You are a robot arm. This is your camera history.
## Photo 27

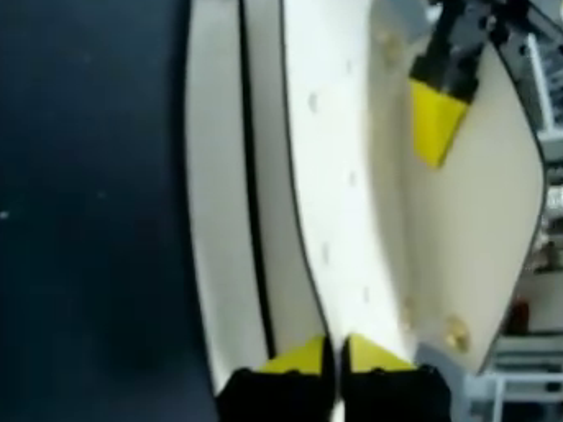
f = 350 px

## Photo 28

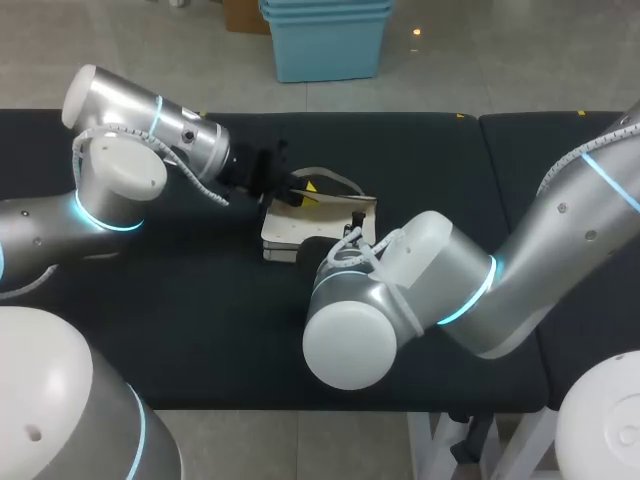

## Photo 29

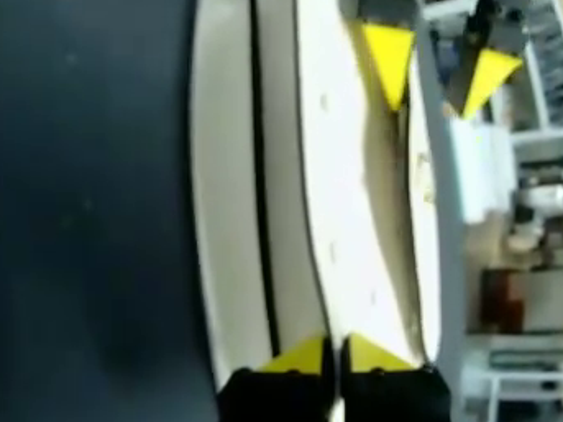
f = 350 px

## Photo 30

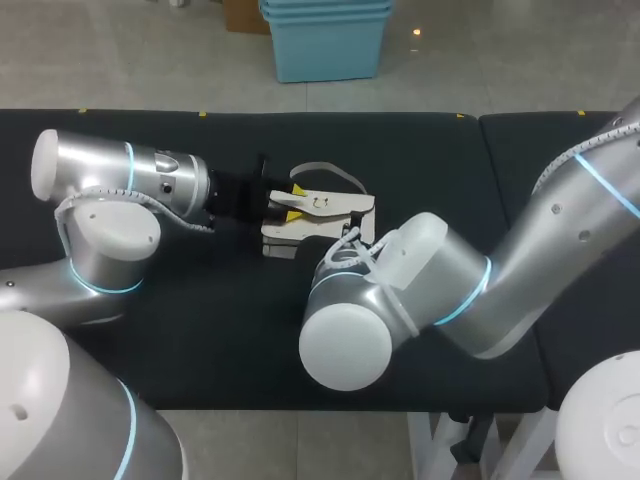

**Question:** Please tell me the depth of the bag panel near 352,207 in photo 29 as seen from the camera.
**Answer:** 12.5 cm

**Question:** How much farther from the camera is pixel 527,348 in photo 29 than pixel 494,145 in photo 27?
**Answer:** 230.0 cm

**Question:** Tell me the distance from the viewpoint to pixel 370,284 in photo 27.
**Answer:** 13.3 cm

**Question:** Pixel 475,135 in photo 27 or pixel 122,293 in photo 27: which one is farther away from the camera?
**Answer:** pixel 475,135 in photo 27

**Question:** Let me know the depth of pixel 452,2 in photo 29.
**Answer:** 223.6 cm

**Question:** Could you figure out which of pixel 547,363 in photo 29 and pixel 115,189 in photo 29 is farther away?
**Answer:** pixel 547,363 in photo 29

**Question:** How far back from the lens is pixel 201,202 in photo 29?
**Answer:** 13.1 cm

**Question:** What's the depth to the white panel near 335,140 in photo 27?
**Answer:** 11.7 cm

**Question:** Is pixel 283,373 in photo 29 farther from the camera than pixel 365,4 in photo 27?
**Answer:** no

